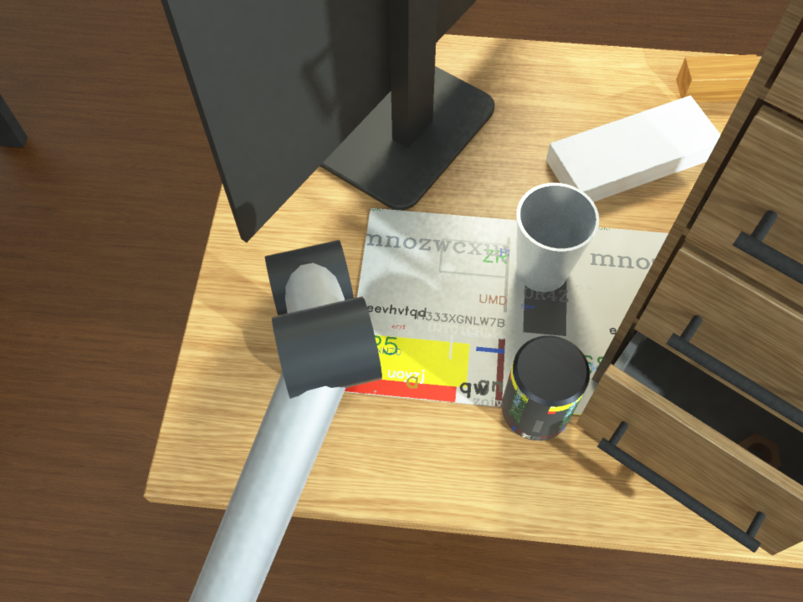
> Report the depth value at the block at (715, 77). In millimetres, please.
1038 mm.
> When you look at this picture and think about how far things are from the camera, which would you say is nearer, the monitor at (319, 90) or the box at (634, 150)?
The monitor.
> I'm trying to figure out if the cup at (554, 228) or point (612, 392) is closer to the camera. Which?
Point (612, 392).
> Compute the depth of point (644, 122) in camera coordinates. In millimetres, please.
1014 mm.
